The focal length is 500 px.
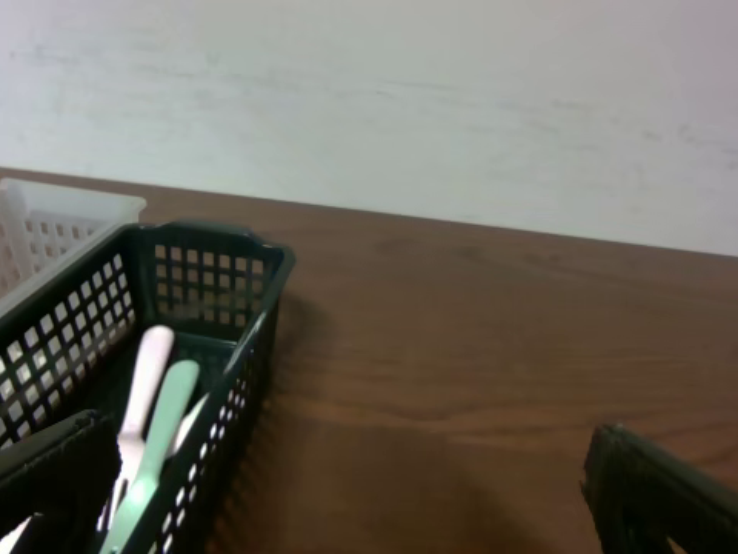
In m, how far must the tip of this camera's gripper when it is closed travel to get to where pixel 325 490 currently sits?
0.210

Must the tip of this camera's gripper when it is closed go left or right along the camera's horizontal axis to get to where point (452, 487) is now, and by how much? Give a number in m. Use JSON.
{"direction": "right", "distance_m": 0.053}

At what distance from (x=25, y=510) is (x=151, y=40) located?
0.592 m

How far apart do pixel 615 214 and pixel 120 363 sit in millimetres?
566

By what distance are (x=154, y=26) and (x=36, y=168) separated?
25.9 centimetres

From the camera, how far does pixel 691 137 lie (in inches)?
22.25

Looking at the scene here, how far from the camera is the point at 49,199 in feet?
1.231

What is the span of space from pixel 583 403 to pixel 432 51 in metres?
0.382

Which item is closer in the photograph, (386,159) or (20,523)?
(20,523)

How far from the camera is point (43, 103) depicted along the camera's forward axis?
58.7cm

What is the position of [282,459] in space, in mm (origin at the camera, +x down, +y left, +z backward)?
(110, 53, -299)

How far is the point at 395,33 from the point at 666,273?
0.403 m

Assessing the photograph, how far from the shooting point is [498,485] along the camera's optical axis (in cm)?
30.2

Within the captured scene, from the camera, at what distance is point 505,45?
528 millimetres

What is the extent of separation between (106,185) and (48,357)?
0.406 metres

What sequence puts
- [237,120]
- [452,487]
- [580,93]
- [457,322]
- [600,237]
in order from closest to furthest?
[452,487]
[457,322]
[580,93]
[237,120]
[600,237]

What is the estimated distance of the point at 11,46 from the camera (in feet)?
1.820

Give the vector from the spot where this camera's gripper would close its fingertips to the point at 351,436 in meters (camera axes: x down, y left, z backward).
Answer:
(0.068, 0.007, -0.226)

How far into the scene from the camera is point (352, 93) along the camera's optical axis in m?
0.563

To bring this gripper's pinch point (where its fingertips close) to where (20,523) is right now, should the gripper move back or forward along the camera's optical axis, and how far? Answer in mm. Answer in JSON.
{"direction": "back", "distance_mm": 26}

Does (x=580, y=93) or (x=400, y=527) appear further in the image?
(x=580, y=93)

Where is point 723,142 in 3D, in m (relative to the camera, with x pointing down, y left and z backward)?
(-0.150, -0.394, -0.566)

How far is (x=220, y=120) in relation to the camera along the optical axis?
58.5 centimetres

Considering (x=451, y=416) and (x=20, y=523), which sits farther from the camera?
(x=451, y=416)

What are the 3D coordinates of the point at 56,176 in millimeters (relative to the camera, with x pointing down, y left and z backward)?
(-132, 409, -630)

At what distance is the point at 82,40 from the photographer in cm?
54.6

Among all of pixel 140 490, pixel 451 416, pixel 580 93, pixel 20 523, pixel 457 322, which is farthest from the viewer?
pixel 580 93
